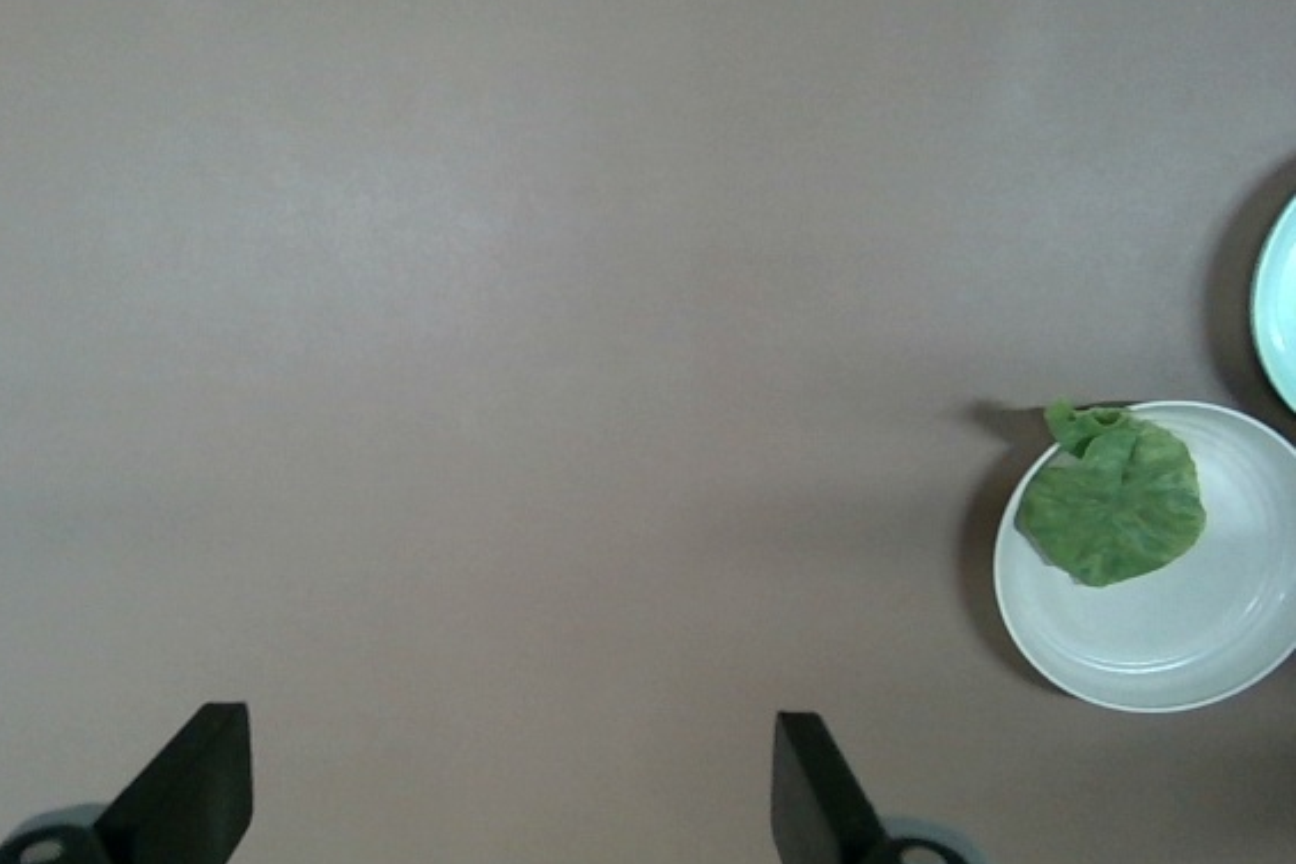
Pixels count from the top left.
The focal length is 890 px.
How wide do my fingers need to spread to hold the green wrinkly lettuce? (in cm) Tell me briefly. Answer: Around 10.6 centimeters, I'd say.
